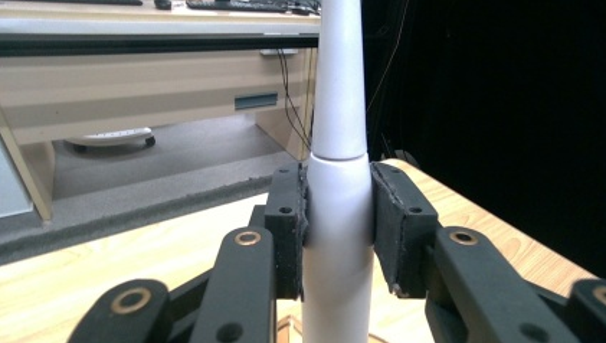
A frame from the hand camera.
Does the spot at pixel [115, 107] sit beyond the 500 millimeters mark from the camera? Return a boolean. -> True
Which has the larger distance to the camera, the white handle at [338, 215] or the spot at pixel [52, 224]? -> That would be the spot at pixel [52, 224].
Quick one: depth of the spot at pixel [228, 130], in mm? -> The depth is 1946 millimeters.
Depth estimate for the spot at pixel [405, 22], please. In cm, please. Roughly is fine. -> 118 centimeters, roughly.
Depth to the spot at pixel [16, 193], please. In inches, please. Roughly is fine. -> 42 inches from the camera.
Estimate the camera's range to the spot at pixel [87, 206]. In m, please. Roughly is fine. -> Close to 1.25 meters.
